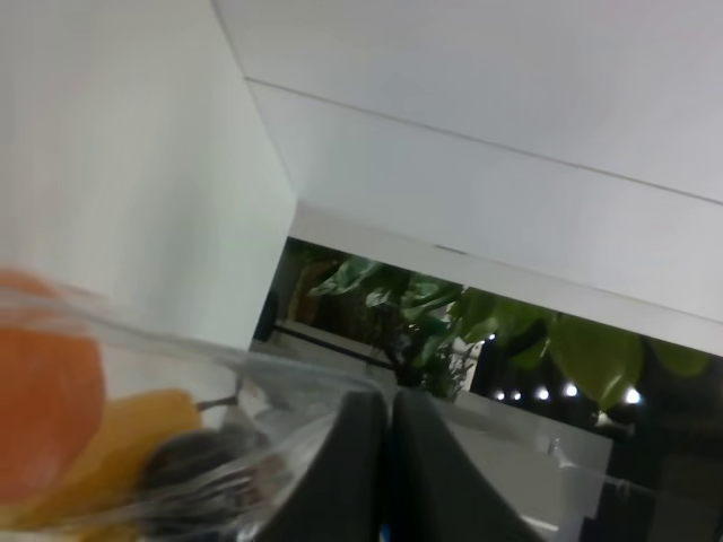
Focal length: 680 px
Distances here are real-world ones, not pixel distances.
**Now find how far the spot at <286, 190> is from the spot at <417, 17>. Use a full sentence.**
In the real scene, the spot at <417, 17> and the spot at <286, 190> are separated by 474mm, point to point.

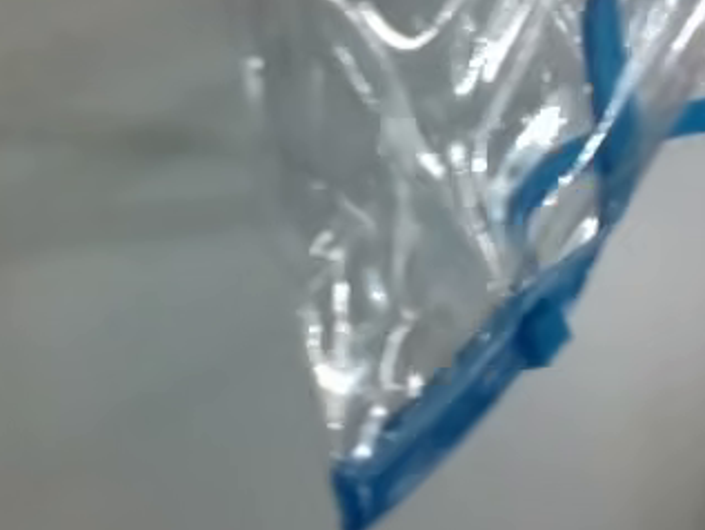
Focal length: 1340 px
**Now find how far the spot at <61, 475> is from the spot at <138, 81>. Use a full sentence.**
In the real scene, the spot at <138, 81> and the spot at <61, 475> are separated by 67mm, point to point.

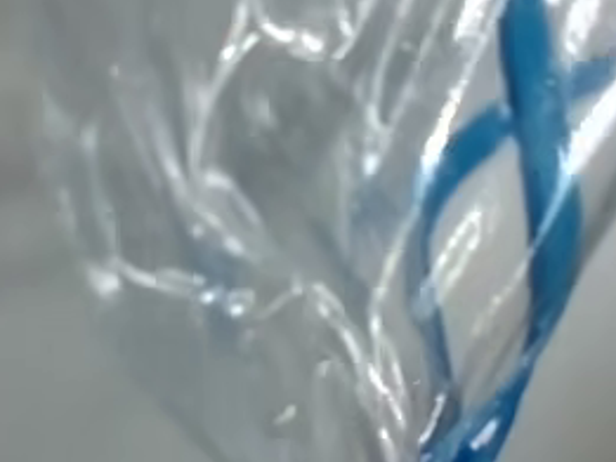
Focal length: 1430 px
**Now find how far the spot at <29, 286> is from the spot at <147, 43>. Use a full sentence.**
In the real scene, the spot at <147, 43> and the spot at <29, 286> are separated by 38mm, point to point.

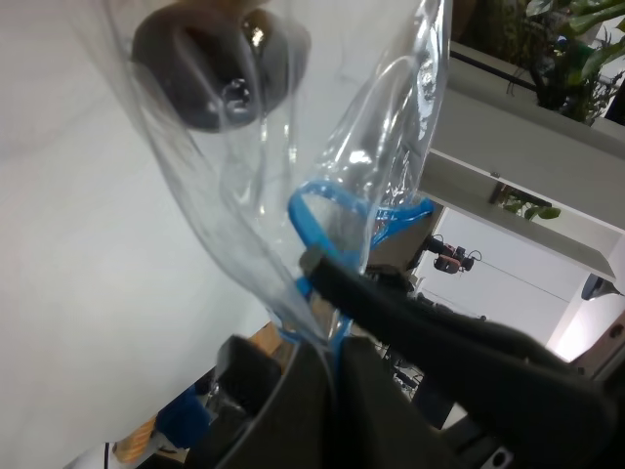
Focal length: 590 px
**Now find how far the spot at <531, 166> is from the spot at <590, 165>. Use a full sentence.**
In the real scene, the spot at <590, 165> and the spot at <531, 166> are separated by 320mm, point to point.

